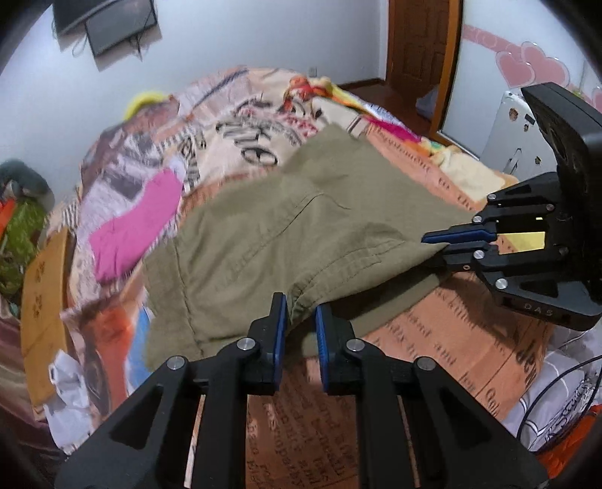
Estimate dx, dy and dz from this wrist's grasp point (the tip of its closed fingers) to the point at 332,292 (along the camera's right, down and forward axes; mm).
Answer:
(16, -8, -9)

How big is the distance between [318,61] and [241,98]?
1429 mm

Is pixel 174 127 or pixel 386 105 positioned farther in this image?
pixel 386 105

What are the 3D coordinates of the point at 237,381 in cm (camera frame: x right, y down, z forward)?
(-1.9, 4.1, 5.7)

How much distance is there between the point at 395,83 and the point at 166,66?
78.16 inches

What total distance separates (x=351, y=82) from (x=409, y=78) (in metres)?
0.563

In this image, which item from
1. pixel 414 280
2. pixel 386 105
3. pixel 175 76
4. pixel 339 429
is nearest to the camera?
pixel 339 429

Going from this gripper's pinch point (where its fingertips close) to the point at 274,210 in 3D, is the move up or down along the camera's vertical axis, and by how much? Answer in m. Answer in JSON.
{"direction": "up", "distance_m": 0.062}

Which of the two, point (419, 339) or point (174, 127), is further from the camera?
point (174, 127)

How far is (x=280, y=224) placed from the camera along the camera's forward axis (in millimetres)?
184

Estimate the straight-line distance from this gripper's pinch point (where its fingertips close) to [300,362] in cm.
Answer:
4.3

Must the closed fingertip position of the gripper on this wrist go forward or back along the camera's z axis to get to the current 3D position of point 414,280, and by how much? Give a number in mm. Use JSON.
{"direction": "forward", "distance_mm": 24}

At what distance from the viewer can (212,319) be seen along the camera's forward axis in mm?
154

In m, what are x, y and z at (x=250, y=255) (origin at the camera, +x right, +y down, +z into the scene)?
(-0.041, 0.010, 0.179)

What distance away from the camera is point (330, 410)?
106 mm

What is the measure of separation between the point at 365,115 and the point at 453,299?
0.465 metres

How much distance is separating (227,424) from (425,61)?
229.7cm

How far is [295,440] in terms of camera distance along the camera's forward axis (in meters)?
0.096

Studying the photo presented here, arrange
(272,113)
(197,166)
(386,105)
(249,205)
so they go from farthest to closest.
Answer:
(386,105) → (272,113) → (197,166) → (249,205)

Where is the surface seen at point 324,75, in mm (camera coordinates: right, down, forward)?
(189, -1410, 1584)

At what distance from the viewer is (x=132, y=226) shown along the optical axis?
36.3 cm

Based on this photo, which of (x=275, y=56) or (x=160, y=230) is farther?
(x=275, y=56)

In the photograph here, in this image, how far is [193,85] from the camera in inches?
22.55

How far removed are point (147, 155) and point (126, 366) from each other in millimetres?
544

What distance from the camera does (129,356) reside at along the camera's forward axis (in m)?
0.193

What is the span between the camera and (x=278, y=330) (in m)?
0.085

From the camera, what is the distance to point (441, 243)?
0.446 ft
